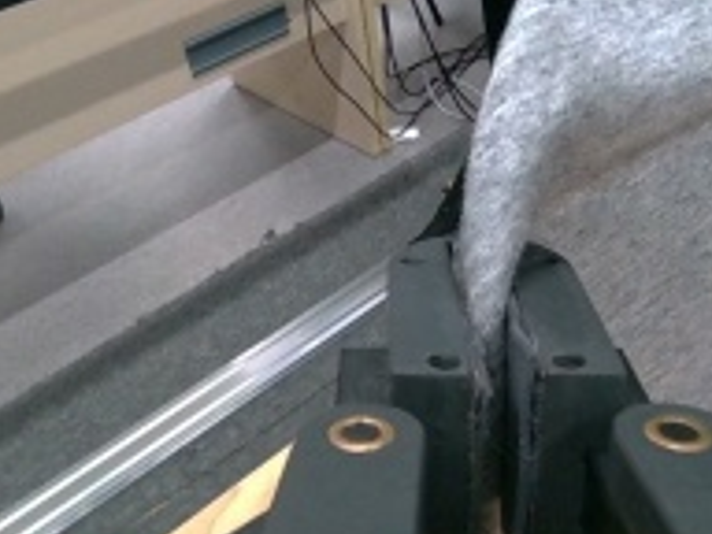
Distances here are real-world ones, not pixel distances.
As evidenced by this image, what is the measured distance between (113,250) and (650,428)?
162.2 centimetres

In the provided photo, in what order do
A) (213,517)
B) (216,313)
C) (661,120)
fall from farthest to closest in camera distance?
(216,313) > (213,517) > (661,120)

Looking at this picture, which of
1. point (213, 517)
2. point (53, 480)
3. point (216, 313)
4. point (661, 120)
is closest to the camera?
point (661, 120)

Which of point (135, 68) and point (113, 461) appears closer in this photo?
point (113, 461)

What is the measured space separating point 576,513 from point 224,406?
1227mm

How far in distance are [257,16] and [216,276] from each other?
47.5cm

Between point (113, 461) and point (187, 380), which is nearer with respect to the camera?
point (113, 461)

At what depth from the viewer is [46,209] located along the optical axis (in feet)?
5.744

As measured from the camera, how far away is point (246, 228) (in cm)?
161.3

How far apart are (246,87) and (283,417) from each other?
108.1cm

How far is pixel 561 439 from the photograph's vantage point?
0.263 feet

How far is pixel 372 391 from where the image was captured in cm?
9.1

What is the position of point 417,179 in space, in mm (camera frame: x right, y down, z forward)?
(128, -180, 1663)

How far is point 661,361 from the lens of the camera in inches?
6.57

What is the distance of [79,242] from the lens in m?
1.649

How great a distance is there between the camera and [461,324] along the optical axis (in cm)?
9.2

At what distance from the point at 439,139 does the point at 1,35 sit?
3.002ft

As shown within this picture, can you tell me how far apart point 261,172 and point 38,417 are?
0.705 metres

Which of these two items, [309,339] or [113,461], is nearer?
[113,461]

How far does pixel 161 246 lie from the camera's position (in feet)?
5.248

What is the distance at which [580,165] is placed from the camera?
119mm

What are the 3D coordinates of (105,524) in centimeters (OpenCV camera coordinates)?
(-35.0, 36.2, 114.6)

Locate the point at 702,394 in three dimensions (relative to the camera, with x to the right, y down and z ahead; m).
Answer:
(0.078, 0.029, 0.177)
